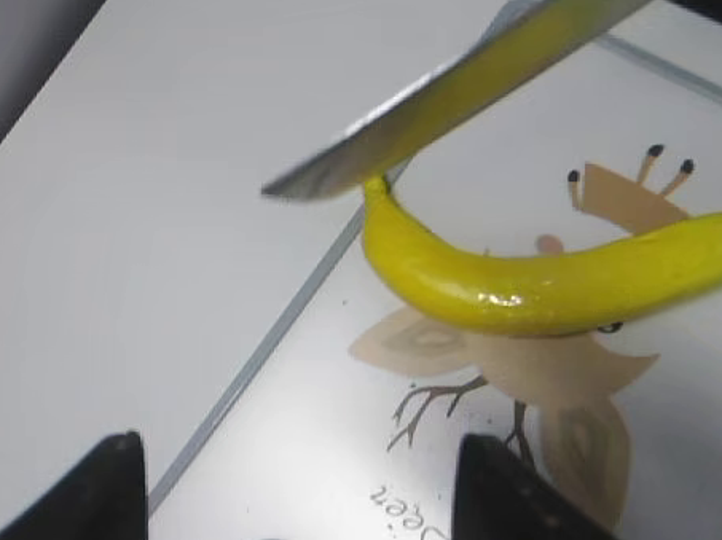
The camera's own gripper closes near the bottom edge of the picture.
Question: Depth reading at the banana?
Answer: Around 33.6 cm.

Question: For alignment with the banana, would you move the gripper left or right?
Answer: Right for the banana.

